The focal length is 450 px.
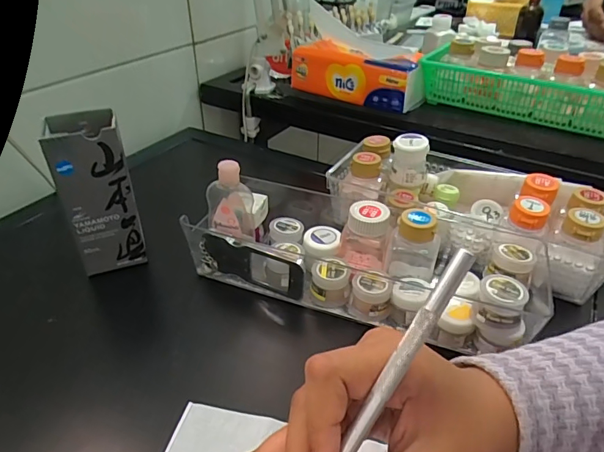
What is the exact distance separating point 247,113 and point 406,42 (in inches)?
17.44

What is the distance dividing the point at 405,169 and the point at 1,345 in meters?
0.488

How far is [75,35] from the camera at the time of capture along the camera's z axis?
2.472 ft

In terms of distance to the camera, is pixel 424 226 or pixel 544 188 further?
pixel 544 188

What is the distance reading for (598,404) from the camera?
232 millimetres

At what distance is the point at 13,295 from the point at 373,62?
1.671 ft

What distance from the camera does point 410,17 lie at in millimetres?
1088

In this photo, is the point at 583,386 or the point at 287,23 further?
the point at 287,23

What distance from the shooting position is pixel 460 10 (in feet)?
4.004

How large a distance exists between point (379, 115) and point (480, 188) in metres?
0.196

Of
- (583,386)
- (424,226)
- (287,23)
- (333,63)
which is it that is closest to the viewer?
(583,386)

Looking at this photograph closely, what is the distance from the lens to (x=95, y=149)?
353mm

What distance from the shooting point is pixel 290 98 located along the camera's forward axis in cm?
65.5

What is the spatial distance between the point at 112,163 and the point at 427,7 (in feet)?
3.524

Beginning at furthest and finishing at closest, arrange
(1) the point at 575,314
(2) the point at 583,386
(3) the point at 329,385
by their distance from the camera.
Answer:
(1) the point at 575,314 → (2) the point at 583,386 → (3) the point at 329,385

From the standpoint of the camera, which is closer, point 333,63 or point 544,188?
point 544,188

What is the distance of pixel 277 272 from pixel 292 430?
0.675ft

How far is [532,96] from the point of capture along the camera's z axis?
51.6 centimetres

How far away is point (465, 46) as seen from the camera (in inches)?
22.22

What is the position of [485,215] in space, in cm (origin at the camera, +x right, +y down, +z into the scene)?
(18.2, -1.0, 44.3)

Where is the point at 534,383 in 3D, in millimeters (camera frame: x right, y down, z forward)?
(119, 81, 228)

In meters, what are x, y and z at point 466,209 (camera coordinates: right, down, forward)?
(0.177, -0.018, 0.479)

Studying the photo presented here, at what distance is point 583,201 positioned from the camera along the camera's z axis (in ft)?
1.296
